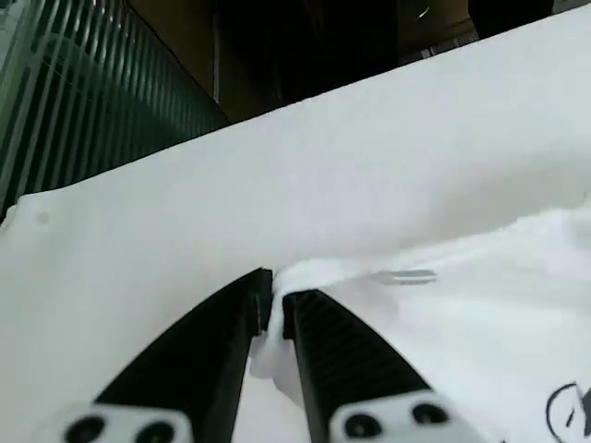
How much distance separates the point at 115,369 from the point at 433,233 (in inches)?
11.79

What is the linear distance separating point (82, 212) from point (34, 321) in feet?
0.415

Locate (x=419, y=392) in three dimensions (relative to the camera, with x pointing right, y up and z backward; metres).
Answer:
(0.024, -0.033, -0.082)

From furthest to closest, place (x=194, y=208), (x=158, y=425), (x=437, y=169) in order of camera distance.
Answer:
(x=194, y=208)
(x=437, y=169)
(x=158, y=425)

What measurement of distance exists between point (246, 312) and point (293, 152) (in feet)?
0.997

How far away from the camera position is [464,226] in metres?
0.315

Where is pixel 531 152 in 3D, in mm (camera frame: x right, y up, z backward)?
(181, 53, -321)

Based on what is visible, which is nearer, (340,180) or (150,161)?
(340,180)

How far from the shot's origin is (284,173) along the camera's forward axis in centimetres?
39.8

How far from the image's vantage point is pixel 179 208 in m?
0.429

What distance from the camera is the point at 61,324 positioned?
423mm

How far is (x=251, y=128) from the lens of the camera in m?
0.439

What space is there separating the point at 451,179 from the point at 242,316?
0.269 metres

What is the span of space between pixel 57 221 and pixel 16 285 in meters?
0.084

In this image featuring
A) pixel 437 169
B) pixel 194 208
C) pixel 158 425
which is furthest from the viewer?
pixel 194 208

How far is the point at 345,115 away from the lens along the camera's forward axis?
0.401 m

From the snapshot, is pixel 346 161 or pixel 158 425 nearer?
pixel 158 425

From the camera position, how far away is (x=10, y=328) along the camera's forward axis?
1.468 feet

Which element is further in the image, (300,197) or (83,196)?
(83,196)

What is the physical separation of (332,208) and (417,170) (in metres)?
0.078

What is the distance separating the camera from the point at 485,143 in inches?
13.30

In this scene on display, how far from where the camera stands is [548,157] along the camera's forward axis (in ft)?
1.035

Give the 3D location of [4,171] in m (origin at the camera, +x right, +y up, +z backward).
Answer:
(-0.430, 0.075, -0.617)
